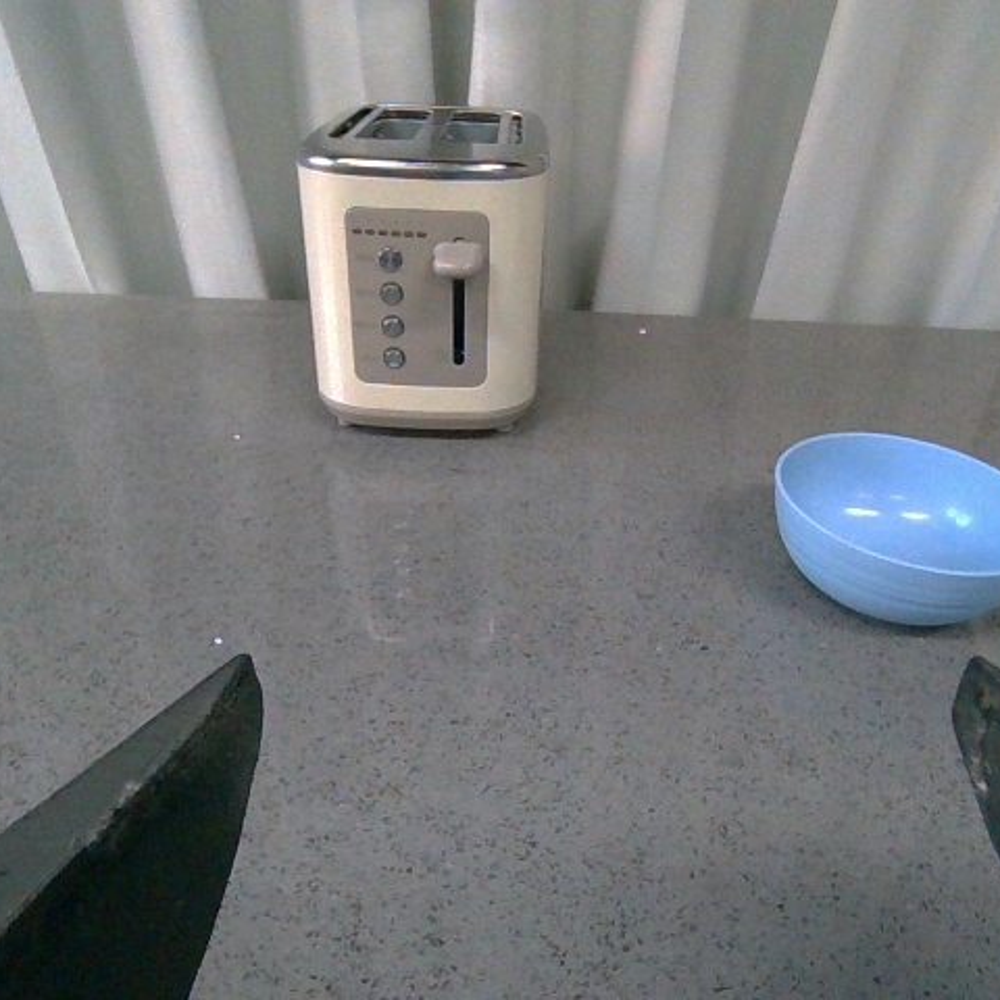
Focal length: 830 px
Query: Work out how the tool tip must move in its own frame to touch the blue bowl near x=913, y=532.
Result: It's 20.7 cm to the right, 16.8 cm down and 31.2 cm forward.
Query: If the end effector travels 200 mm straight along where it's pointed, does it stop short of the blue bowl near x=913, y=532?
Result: yes
